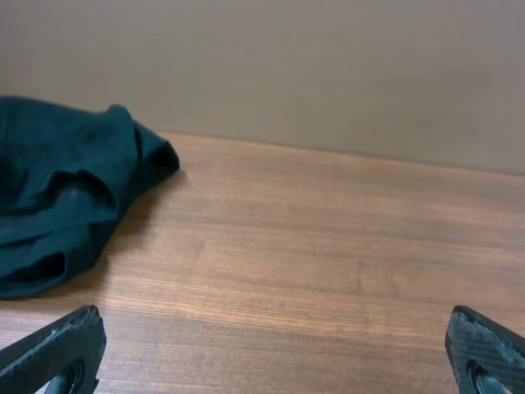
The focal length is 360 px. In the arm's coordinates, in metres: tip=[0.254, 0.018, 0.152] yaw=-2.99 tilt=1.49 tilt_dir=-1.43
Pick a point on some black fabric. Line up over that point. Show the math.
Black fabric: at (43, 167)
Going straight down, the gripper lands: below the image
Offset right in the image ≈ -0.246 m
Offset up in the image ≈ 0.282 m
Image right, in the arm's axes = (cos(yaw), sin(yaw)) = (cos(-2.99), sin(-2.99)) = (-0.989, -0.151)
Image up, in the arm's axes = (-sin(yaw), cos(yaw)) = (0.151, -0.989)
Move = offset right × image right + offset up × image up = -0.246 × (-0.989, -0.151) + 0.282 × (0.151, -0.989) = (0.286, -0.242) m
Goal = tip + move = (0.254, 0.018) + (0.286, -0.242) = (0.540, -0.224) m
Length of the move = √(0.286² + (-0.242)²) = 0.375 m
Lined up before moving (within 0.02 m)? 0.375 ≥ 0.02, so no
